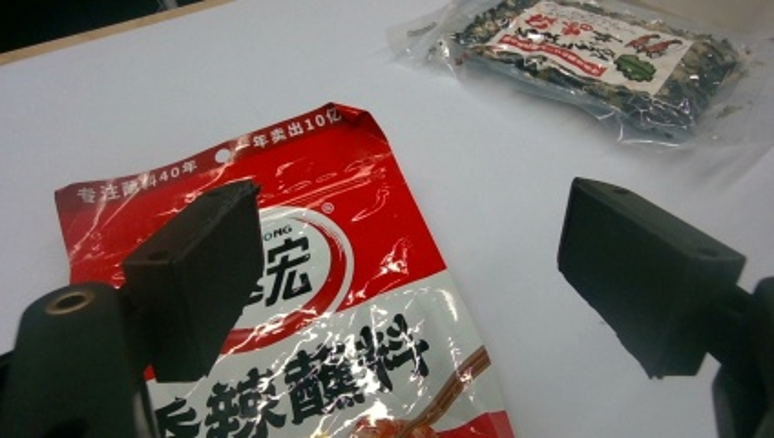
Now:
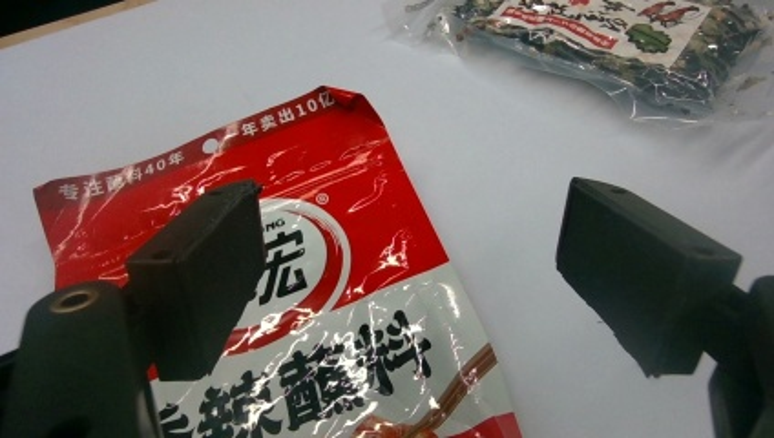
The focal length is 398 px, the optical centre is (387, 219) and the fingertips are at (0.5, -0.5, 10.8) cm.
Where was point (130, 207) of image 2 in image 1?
[144, 211]
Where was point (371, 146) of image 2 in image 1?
[375, 160]
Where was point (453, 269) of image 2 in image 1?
[451, 276]
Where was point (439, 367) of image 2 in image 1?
[435, 367]
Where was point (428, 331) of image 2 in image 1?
[425, 333]
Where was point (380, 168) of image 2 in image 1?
[383, 181]
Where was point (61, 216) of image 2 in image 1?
[78, 218]
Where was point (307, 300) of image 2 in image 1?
[312, 302]
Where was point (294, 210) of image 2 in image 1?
[301, 218]
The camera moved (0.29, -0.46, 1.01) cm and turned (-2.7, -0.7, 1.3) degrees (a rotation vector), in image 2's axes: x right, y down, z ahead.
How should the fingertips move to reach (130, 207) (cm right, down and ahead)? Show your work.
In image 1: (144, 211)
Lens distortion: small
With the camera's turn undone = (144, 211) rotated by (2.7, 0.7, -1.3) degrees = (150, 198)
Shift in x = 150 − 130 = 20 px
Pixels from centre = 150 − 387 = -237 px
Depth = (focal length × move right − pixels from centre × move ahead) / shift = (398 × 0.29 − (-237) × 1.01) / 20 = (115.42 − (-239.37)) / 20 = 354.79 / 20 = 17.7 cm
Right of the camera = (x − centre x) × depth / focal length = (130 − 387) × 17.7 / 398 = -11.4 cm
Down from the camera = (y − centre y) × depth / focal length = (207 − 219) × 17.7 / 398 = -0.5 cm
From the fingertips = (right, down, depth) − fingertips = (-11.4, -0.5, 17.7) − (0.5, -0.5, 10.8) = (-11.9, 0.0, 6.9) cm
Between the fingers? no
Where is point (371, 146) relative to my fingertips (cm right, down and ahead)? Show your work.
In image 1: (375, 160)
Lens distortion: small
With the camera's turn undone = (375, 160) rotated by (2.7, 0.7, -1.3) degrees = (378, 141)
Shift in x = 378 − 371 = 7 px, too small to triangulate
Depth by eye ≈ 18.3 cm
Right of the camera = (x − centre x) × depth / focal length = (371 − 387) × 18.3 / 398 = -0.7 cm
Down from the camera = (y − centre y) × depth / focal length = (146 − 219) × 18.3 / 398 = -3.4 cm
From the fingertips = (right, down, depth) − fingertips = (-0.7, -3.4, 18.3) − (0.5, -0.5, 10.8) = (-1.2, -2.9, 7.5) cm
Between the fingers? no
